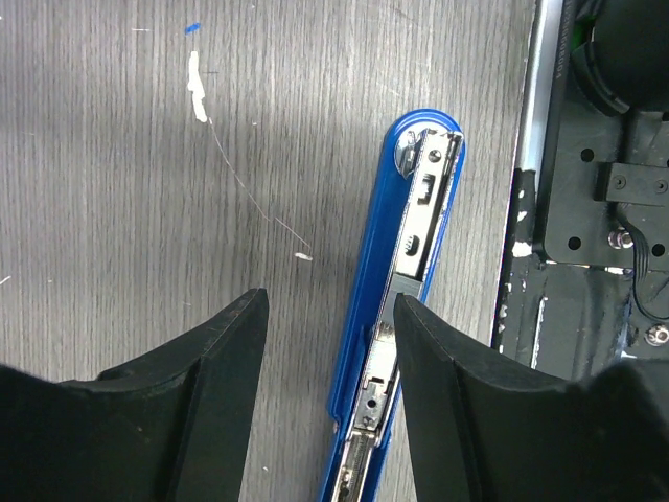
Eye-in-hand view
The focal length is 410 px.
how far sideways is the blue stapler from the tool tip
Right 3.8 cm.
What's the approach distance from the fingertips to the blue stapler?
About 5.7 cm.
